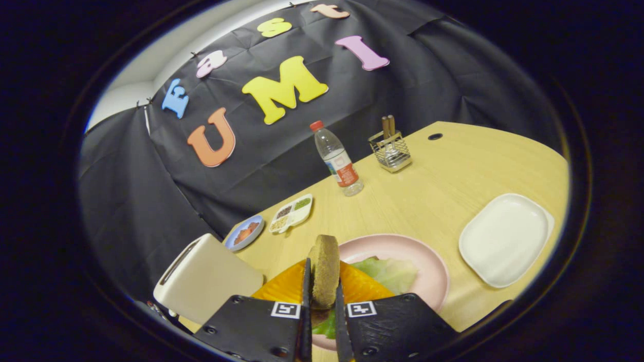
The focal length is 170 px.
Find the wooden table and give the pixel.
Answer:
(428, 192)

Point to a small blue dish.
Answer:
[245, 232]

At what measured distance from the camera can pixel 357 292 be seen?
79 millimetres

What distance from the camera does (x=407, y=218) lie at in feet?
0.881

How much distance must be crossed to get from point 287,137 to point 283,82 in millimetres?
347

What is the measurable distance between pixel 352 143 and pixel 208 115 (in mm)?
843

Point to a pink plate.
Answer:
(428, 264)

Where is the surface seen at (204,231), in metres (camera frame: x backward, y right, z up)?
(-0.798, -0.747, -0.360)

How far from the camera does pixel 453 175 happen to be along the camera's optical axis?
282 mm

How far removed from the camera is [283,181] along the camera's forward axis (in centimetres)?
84.0

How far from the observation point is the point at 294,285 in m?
0.089

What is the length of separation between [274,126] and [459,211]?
81.6 centimetres

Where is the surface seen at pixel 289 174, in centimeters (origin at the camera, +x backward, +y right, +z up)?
(-83.1, -16.4, 3.9)

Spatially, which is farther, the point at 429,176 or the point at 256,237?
the point at 256,237

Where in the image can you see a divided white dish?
(292, 213)

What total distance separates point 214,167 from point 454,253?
104.1 centimetres

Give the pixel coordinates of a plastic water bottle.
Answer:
(338, 158)

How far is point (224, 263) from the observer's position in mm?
215

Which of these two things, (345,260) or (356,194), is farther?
(356,194)

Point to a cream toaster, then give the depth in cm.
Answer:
(205, 278), 15.6 cm

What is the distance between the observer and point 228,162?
796 millimetres

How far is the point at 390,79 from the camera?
64.1cm

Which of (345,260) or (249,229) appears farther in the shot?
(249,229)
